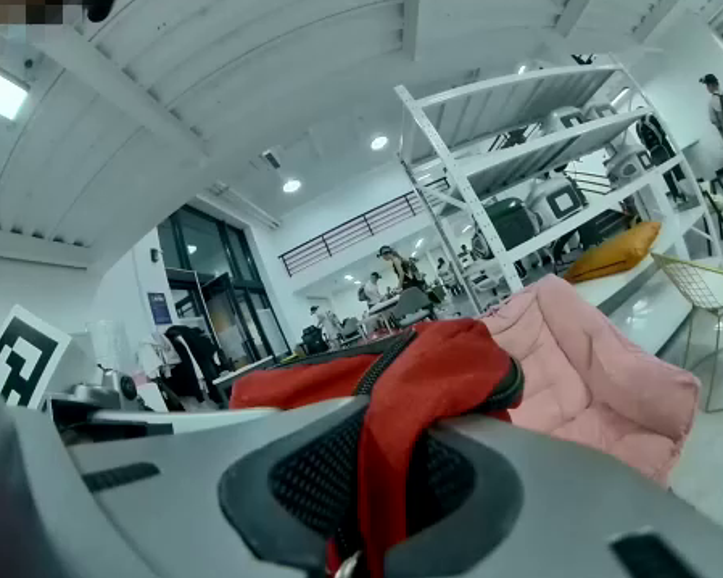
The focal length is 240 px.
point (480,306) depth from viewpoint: 1.41 metres
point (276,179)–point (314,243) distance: 1.96 metres
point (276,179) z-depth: 5.70 metres
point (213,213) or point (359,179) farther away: point (359,179)
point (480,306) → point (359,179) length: 6.21 metres
